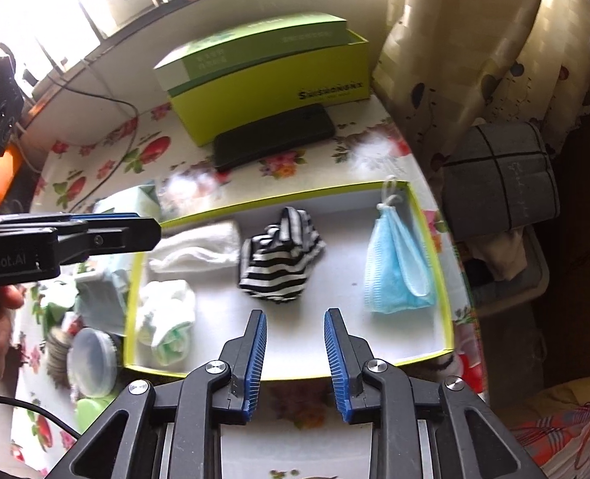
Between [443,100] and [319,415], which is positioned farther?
[443,100]

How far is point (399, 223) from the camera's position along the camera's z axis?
0.199 m

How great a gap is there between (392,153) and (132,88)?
513 millimetres

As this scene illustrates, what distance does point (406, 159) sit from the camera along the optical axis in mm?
268

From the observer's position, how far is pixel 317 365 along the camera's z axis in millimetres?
191

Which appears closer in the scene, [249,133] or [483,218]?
[249,133]

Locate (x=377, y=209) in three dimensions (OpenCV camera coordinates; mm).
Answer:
(80, -30, 244)

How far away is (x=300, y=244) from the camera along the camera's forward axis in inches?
7.61

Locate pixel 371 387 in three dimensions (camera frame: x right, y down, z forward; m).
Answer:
(0.025, 0.047, 0.070)

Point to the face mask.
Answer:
(395, 267)

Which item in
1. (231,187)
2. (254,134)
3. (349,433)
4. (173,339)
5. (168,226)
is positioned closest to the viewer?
(349,433)

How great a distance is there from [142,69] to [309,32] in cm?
35.0

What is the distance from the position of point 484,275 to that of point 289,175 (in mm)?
483

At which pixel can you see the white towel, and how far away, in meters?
(197, 246), 0.240 meters

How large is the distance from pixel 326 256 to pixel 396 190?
0.290 feet

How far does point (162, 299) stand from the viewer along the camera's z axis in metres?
0.205

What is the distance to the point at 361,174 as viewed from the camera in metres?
0.274

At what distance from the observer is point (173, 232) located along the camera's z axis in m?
0.253

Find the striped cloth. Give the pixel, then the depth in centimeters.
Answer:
(279, 255), 19.8 centimeters

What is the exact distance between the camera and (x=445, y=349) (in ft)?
0.511

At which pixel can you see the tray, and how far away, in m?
(339, 273), 0.223 m
